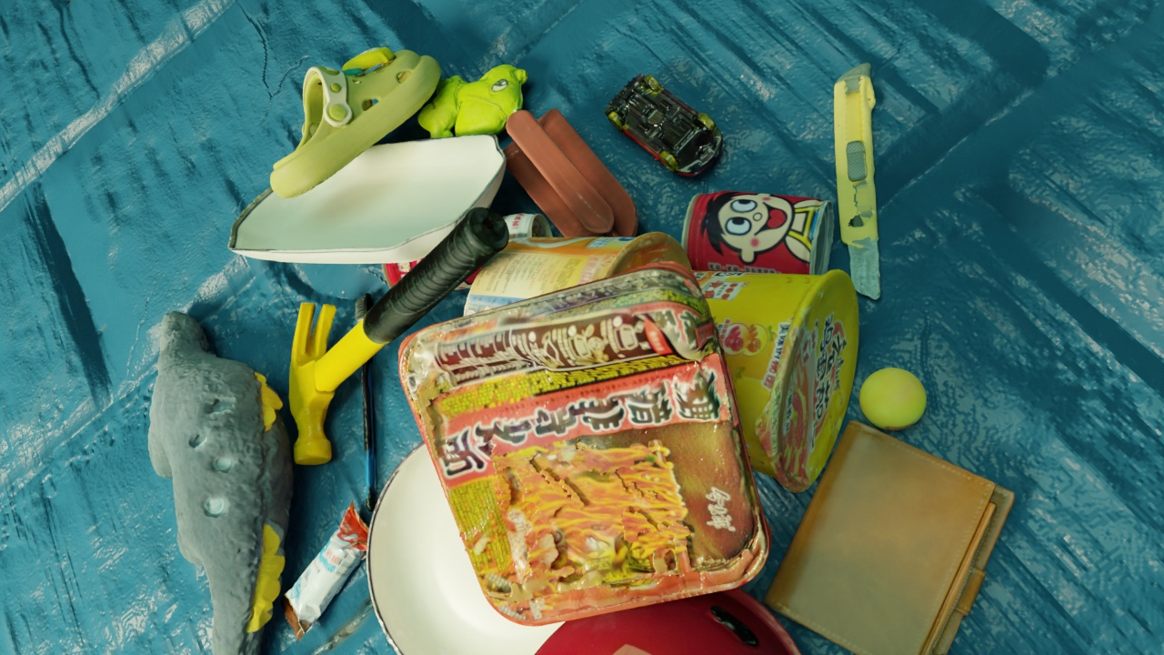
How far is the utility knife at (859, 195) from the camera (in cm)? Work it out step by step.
Opposite edges: (853, 67), (859, 293)
True size across the view ≈ 16.3 cm
Size in pixels = √((859 − 853)² + (293 − 67)²) = 226 px
Focal length ≈ 830 px
Distance = focal length × true size ÷ size in pixels = 830 × 16.3 ÷ 226 = 59.9 cm
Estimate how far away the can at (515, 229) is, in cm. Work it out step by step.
Opposite edges: (388, 286), (548, 223)
True size across the view ≈ 13.9 cm
Size in pixels = √((548 − 388)² + (286 − 223)²) = 172 px
Distance = focal length × true size ÷ size in pixels = 830 × 13.9 ÷ 172 = 67.1 cm
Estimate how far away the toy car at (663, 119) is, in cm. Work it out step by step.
Opposite edges: (622, 89), (714, 162)
True size across the view ≈ 9.3 cm
Size in pixels = √((714 − 622)² + (162 − 89)²) = 117 px
Distance = focal length × true size ÷ size in pixels = 830 × 9.3 ÷ 117 = 66.0 cm
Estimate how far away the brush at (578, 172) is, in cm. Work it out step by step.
Opposite edges: (519, 110), (625, 235)
True size across the view ≈ 12.8 cm
Size in pixels = √((625 − 519)² + (235 − 110)²) = 164 px
Distance = focal length × true size ÷ size in pixels = 830 × 12.8 ÷ 164 = 64.8 cm
